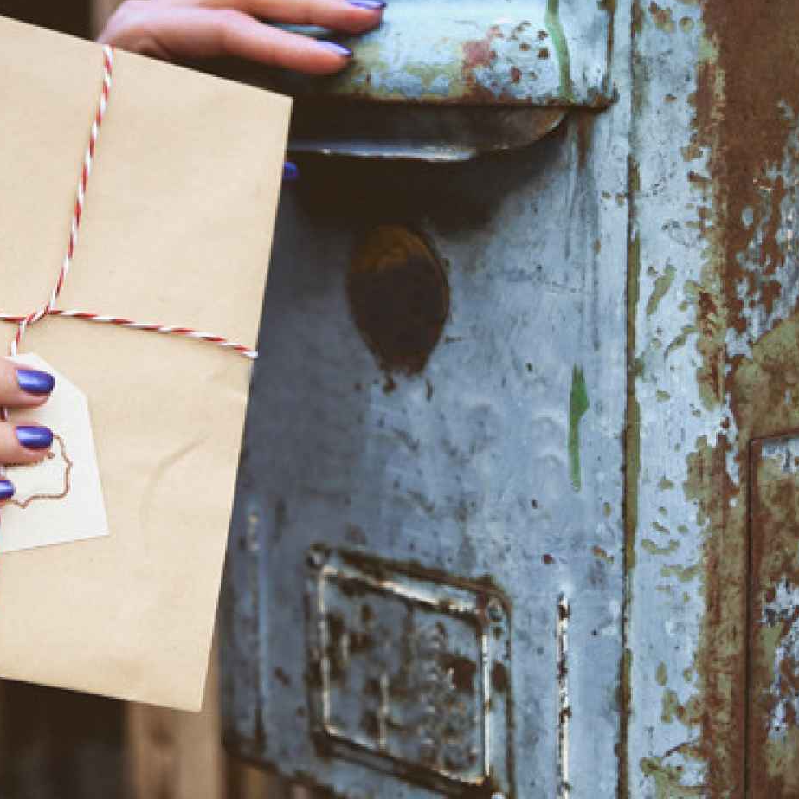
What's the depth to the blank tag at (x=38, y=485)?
Around 77.5cm

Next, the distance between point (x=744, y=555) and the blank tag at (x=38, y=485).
Around 28.2cm

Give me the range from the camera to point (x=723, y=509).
Around 83.1cm

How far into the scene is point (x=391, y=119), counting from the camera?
Around 87.9cm

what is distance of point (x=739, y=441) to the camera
Around 83.1cm

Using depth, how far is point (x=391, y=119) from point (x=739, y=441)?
Around 19.6cm

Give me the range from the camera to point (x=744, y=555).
Around 83.8cm

